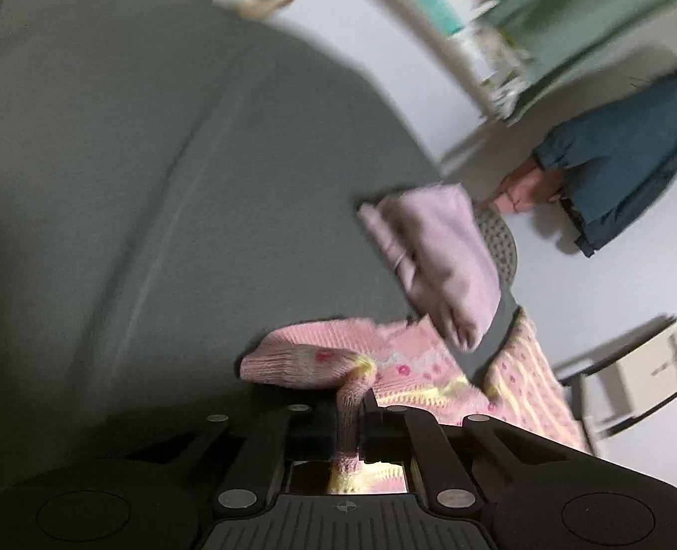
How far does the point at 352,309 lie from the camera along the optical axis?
194 mm

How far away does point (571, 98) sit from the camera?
3.644 ft

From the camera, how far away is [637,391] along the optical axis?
113.7 cm

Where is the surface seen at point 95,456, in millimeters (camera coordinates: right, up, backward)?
(-67, -48, -75)

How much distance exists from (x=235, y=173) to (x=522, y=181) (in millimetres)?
1182

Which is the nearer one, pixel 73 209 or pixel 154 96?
pixel 73 209

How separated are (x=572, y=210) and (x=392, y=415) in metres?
1.360

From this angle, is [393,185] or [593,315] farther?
[593,315]

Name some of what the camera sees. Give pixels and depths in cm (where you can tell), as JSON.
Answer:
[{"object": "white stool", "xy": [646, 380], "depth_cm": 111.8}, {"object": "green curtain", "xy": [572, 11]}, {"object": "dark blue garment", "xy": [636, 156], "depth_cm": 82.0}, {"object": "pale floor", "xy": [621, 280], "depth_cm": 121.7}]

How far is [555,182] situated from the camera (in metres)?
1.062

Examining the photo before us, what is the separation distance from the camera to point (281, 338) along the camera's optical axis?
0.476ft

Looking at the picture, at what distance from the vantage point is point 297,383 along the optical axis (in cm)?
12.6

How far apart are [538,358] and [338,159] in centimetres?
35.8

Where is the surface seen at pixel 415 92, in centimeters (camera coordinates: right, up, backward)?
(16.5, 40.2, -73.2)

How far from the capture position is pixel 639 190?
965 mm

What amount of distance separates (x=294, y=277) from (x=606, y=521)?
0.154m

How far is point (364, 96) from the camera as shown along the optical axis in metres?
0.425

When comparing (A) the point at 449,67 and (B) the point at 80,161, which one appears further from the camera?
(A) the point at 449,67
